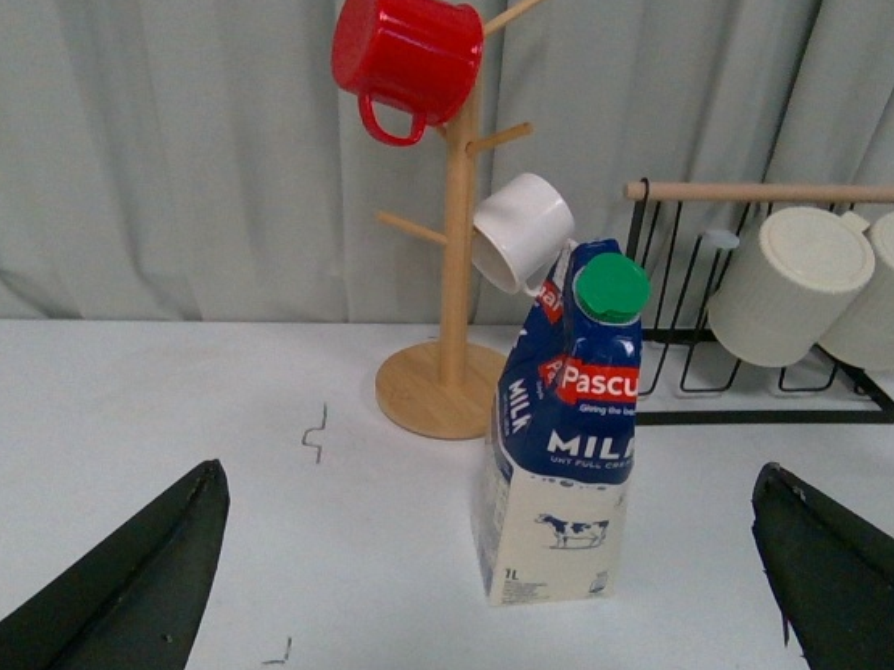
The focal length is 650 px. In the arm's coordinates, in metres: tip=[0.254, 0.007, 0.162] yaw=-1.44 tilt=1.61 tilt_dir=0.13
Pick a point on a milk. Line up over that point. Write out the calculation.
Milk: pixel (567, 435)
Going straight down, the gripper lands: below the image
Gap right in the image ≈ 0.062 m
Gap up in the image ≈ 0.153 m
Image right, in the arm's axes = (cos(yaw), sin(yaw)) = (cos(-1.44), sin(-1.44)) = (0.130, -0.991)
Image up, in the arm's axes = (-sin(yaw), cos(yaw)) = (0.991, 0.130)
Move = gap right * image right + gap up * image up = 0.062 * (0.130, -0.991) + 0.153 * (0.991, 0.130) = (0.160, -0.042) m
Target = tip + move = (0.254, 0.007) + (0.160, -0.042) = (0.414, -0.035) m
Length of the move = sqrt(0.160^2 + (-0.042)^2) = 0.165 m
Lined up before the move (within 0.02 m)? 0.165 >= 0.02, so no
